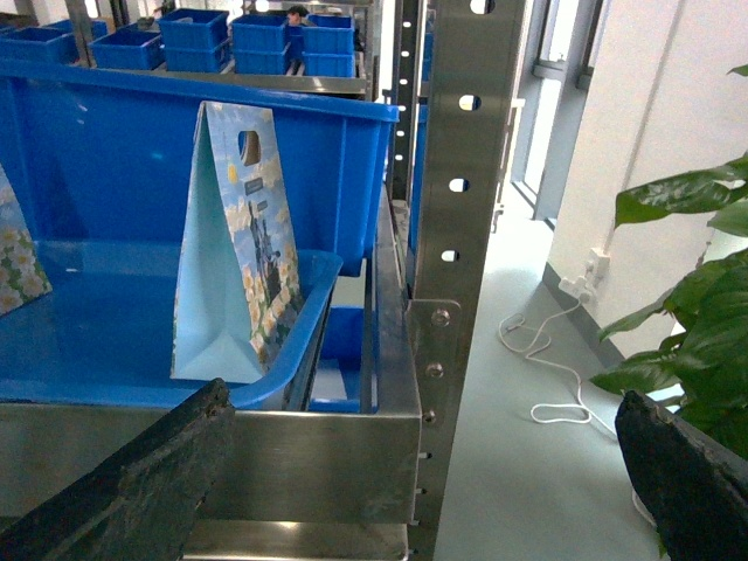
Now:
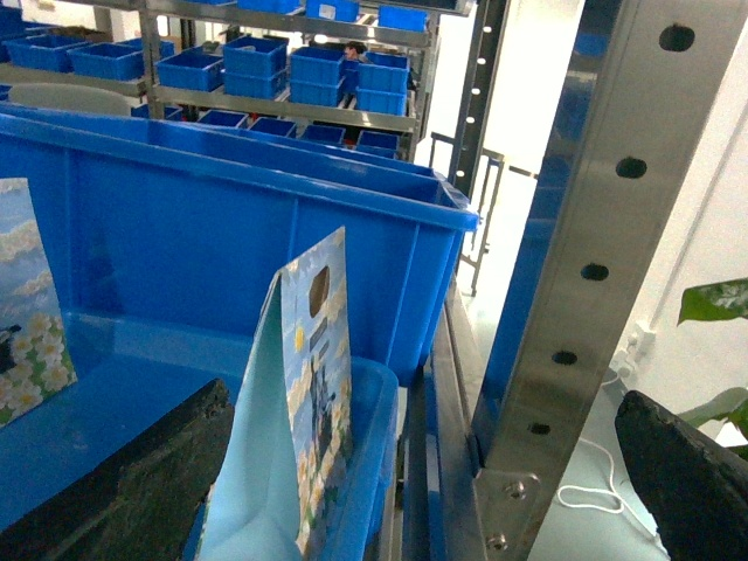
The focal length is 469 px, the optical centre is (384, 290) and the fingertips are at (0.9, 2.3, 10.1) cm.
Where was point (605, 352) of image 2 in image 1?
[492, 176]
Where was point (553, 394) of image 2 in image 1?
[456, 220]
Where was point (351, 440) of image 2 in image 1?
[301, 299]
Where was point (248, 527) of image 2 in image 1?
[213, 346]
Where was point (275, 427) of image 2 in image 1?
[223, 254]
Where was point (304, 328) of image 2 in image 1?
[237, 168]
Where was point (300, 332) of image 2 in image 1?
[233, 169]
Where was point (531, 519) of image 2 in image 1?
[458, 343]
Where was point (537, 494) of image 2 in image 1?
[460, 319]
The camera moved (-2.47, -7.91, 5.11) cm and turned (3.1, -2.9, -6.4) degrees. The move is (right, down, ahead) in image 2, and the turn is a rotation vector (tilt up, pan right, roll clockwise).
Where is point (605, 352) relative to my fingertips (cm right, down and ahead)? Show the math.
In image 1: (492, 176)
Lens distortion: small
With the camera's turn undone = (492, 176) rotated by (-3.1, 2.9, 6.4) degrees = (527, 215)
Parallax in y = 215 − 352 = -137 px
Pixels from centre = 215 − 290 = -75 px
Depth = (focal length × move down − pixels from centre × move ahead) / parallax = (469 × (-7.91) − (-75) × 5.11) / (-137) = (-3709.79 − (-383.25)) / (-137) = -3326.54 / (-137) = 24.3 cm
Right of the camera = (x − centre x) × depth / focal length = (605 − 384) × 24.3 / 469 = 11.5 cm
Down from the camera = (y − centre y) × depth / focal length = (352 − 290) × 24.3 / 469 = 3.2 cm
Offset = (right, down, depth) − fingertips = (11.5, 3.2, 24.3) − (0.9, 2.3, 10.1) = (10.6, 0.9, 14.2) cm
Between the fingers? no
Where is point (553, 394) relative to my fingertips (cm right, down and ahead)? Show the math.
In image 1: (456, 220)
Lens distortion: small
With the camera's turn undone = (456, 220) rotated by (-3.1, 2.9, 6.4) degrees = (486, 255)
Parallax in y = 255 − 394 = -139 px
Pixels from centre = 255 − 290 = -35 px
Depth = (focal length × move down − pixels from centre × move ahead) / parallax = (469 × (-7.91) − (-35) × 5.11) / (-139) = (-3709.79 − (-178.85)) / (-139) = -3530.94 / (-139) = 25.4 cm
Right of the camera = (x − centre x) × depth / focal length = (553 − 384) × 25.4 / 469 = 9.2 cm
Down from the camera = (y − centre y) × depth / focal length = (394 − 290) × 25.4 / 469 = 5.6 cm
Offset = (right, down, depth) − fingertips = (9.2, 5.6, 25.4) − (0.9, 2.3, 10.1) = (8.3, 3.3, 15.3) cm
Between the fingers? no
